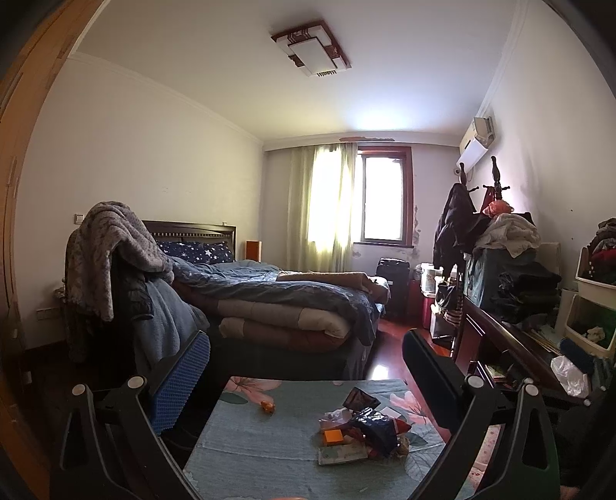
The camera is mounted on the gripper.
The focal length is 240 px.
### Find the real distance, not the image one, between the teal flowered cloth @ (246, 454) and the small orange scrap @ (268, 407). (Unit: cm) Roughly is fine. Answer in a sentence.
Measured point to point, the teal flowered cloth @ (246, 454) and the small orange scrap @ (268, 407) are 16 cm apart.

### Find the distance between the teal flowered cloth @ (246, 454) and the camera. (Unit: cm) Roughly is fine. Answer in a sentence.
Along the camera's viewing axis, the teal flowered cloth @ (246, 454) is 35 cm out.

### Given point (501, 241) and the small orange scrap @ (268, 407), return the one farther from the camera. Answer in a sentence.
Given point (501, 241) and the small orange scrap @ (268, 407), the farther one from the lens is point (501, 241).

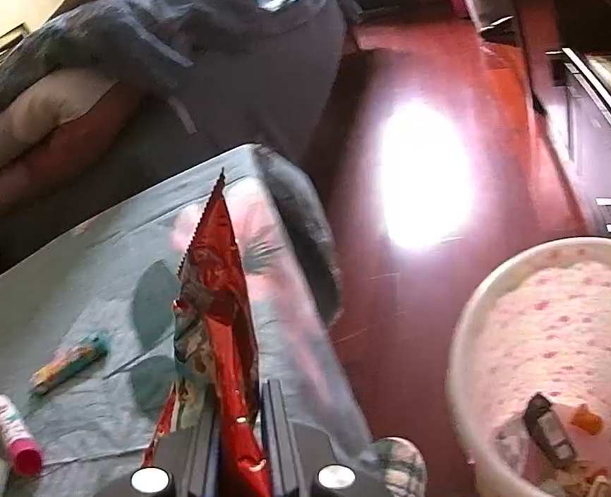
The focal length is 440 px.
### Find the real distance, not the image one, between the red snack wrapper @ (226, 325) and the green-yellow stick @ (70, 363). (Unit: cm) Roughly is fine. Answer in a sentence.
Measured point to point, the red snack wrapper @ (226, 325) and the green-yellow stick @ (70, 363) are 24 cm apart.

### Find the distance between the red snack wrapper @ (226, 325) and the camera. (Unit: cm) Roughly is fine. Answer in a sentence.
Along the camera's viewing axis, the red snack wrapper @ (226, 325) is 11 cm out.

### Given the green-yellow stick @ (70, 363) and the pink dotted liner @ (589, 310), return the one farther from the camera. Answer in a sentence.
Given the green-yellow stick @ (70, 363) and the pink dotted liner @ (589, 310), the farther one from the lens is the pink dotted liner.

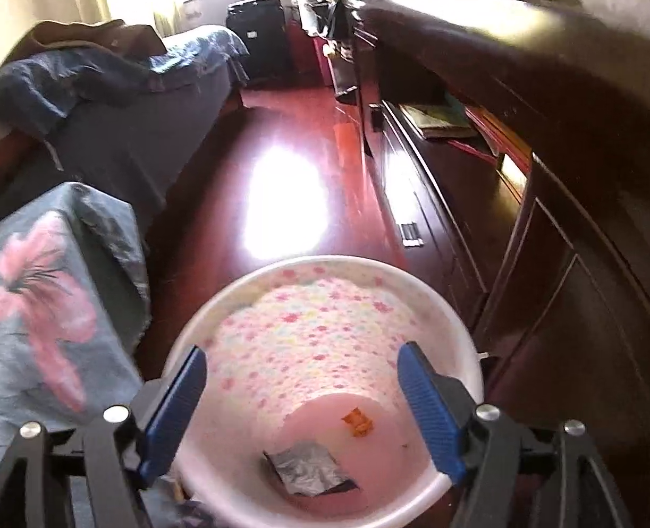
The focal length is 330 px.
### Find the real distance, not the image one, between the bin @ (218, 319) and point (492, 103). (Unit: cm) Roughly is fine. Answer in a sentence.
Measured point to point, the bin @ (218, 319) and point (492, 103) are 29 cm apart.

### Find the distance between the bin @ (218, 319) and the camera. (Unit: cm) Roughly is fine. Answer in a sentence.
Along the camera's viewing axis, the bin @ (218, 319) is 26 cm out.

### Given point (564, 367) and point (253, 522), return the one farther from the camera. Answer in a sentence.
Given point (564, 367) and point (253, 522), the farther one from the lens is point (564, 367).

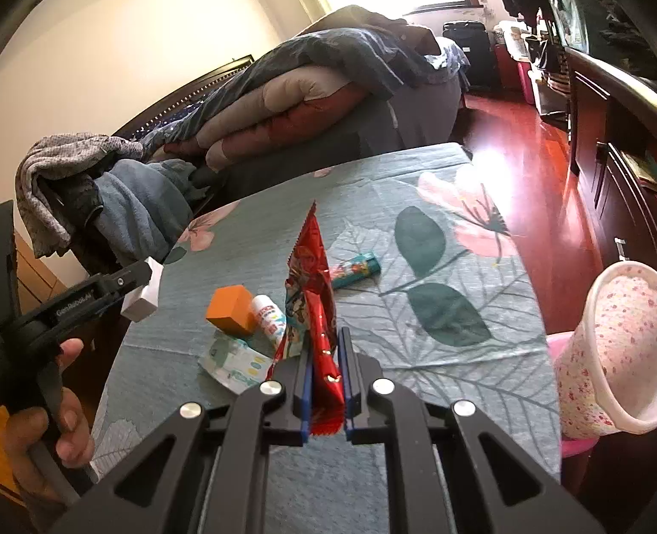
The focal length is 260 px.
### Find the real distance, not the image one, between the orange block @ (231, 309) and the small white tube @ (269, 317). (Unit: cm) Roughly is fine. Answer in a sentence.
Measured point to point, the orange block @ (231, 309) and the small white tube @ (269, 317) are 4 cm apart.

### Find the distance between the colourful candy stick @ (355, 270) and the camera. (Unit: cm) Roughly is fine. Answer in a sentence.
Along the camera's viewing axis, the colourful candy stick @ (355, 270) is 23 cm out.

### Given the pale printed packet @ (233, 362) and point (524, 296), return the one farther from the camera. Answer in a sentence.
Given the pale printed packet @ (233, 362) and point (524, 296), the farther one from the lens is the pale printed packet @ (233, 362).

